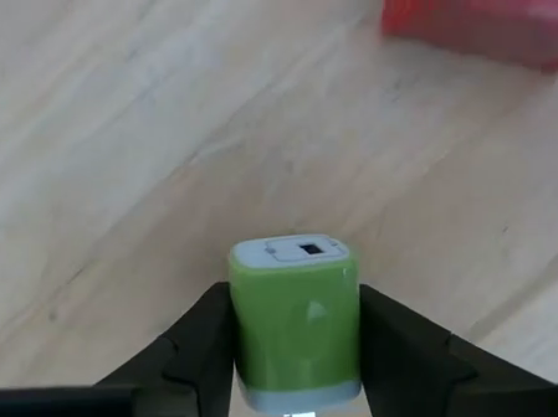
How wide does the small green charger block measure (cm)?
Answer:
2.6
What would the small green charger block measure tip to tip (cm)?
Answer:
4.1
